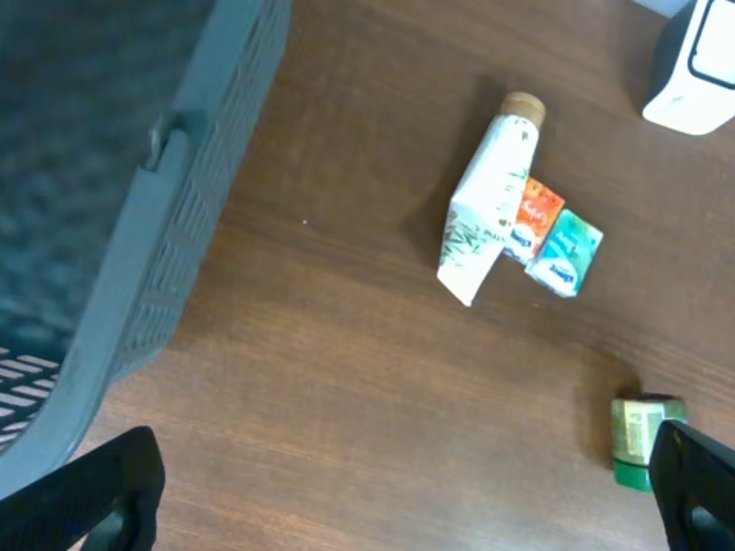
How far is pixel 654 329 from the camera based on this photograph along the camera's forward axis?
509 millimetres

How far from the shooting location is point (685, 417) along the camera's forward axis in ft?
1.47

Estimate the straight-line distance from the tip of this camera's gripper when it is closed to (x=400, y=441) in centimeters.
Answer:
38.6

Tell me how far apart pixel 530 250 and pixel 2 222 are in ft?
1.52

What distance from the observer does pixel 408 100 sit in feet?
1.67

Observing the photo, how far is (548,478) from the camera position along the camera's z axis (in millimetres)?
473

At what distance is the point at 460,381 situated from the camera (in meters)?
0.48

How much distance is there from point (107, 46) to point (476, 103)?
0.35 meters

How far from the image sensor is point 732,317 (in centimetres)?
52.3

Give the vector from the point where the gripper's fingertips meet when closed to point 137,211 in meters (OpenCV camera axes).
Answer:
(-0.105, -0.061, 0.125)

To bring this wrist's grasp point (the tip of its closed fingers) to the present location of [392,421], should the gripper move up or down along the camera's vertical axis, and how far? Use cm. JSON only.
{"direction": "down", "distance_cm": 10.2}

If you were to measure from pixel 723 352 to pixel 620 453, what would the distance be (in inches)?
7.07

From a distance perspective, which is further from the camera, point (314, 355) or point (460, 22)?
point (460, 22)

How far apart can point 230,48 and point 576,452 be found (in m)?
0.46

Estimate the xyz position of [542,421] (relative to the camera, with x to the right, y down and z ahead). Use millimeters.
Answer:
(175, 146, 481)

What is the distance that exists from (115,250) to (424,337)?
0.31m

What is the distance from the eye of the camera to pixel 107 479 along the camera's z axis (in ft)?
0.28

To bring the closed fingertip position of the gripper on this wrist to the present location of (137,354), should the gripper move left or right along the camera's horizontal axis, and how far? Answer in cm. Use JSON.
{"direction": "left", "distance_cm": 15.3}

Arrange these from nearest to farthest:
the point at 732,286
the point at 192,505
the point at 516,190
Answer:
the point at 192,505 < the point at 516,190 < the point at 732,286

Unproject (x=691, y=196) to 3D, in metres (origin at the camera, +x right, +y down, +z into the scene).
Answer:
(0.372, -0.091, 0.538)

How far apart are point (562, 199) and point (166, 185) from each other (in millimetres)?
393

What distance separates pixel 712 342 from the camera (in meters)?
0.52

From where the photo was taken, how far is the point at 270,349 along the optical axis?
459mm

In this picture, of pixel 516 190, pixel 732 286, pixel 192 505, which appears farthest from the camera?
pixel 732 286

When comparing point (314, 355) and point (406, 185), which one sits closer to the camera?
point (314, 355)

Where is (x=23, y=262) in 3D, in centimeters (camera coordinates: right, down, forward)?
(-28.2, -1.1, 43.3)
